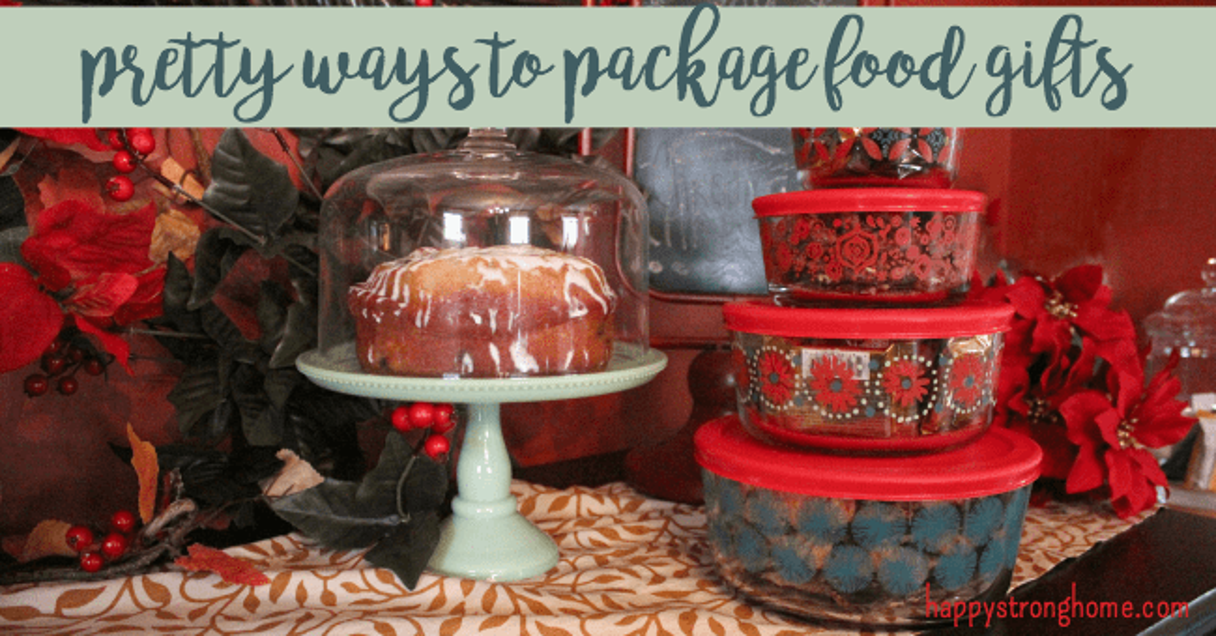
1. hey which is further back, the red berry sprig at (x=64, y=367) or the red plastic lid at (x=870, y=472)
red berry sprig
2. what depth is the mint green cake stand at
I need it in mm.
665
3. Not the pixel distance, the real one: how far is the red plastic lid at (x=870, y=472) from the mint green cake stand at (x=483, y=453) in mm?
266
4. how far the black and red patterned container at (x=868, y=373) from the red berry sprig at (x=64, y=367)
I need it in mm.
523
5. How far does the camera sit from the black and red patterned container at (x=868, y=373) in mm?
562
